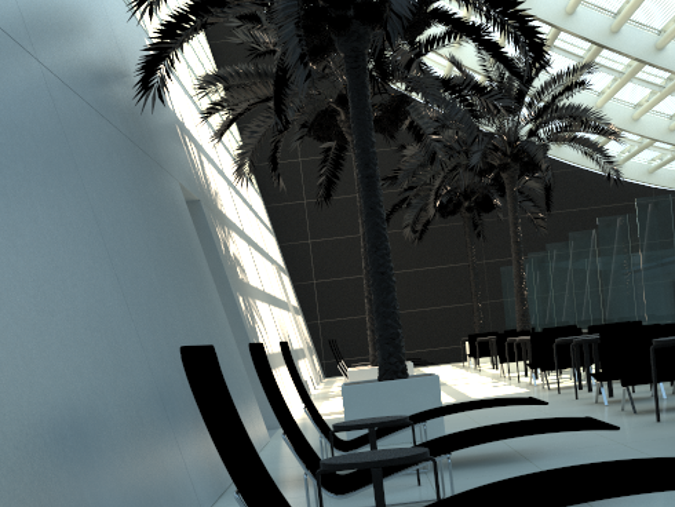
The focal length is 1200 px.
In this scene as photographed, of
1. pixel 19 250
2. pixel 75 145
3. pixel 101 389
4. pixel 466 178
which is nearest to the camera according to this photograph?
pixel 19 250

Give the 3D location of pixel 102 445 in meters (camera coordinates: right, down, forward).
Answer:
(-1.22, 0.99, 6.16)

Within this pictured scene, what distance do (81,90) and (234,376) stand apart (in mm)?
4283

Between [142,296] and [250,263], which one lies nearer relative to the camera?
[142,296]

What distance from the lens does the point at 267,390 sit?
6.88m

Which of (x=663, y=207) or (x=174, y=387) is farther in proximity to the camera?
(x=663, y=207)

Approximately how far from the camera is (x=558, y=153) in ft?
121

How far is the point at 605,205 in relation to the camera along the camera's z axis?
37436 millimetres

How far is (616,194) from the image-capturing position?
3741 cm

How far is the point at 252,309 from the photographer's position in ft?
62.1

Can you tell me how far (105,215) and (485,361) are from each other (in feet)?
83.7

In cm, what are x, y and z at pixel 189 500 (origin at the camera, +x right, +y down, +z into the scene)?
(-100, 165, 793)

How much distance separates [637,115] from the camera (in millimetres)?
30467

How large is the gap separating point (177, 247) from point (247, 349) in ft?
14.7

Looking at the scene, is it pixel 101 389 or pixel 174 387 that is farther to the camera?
pixel 174 387

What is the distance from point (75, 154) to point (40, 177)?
4.58ft

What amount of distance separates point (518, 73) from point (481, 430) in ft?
24.3

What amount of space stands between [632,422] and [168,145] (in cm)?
678

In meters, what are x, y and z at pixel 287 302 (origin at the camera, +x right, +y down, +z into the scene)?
(-1.26, 1.24, 30.35)

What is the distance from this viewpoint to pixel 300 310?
1453 inches

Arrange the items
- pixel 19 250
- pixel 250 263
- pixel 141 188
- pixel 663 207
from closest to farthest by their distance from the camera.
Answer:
pixel 19 250
pixel 141 188
pixel 663 207
pixel 250 263

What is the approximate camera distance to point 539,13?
82.0ft

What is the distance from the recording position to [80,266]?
7.31 metres
